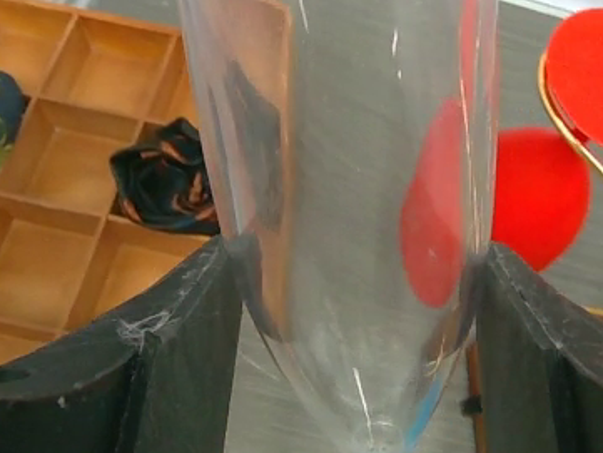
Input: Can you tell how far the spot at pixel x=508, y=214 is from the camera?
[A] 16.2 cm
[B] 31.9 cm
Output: B
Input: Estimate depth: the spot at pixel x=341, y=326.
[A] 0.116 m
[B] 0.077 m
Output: A
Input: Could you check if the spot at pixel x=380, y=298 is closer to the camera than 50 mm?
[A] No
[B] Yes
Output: A
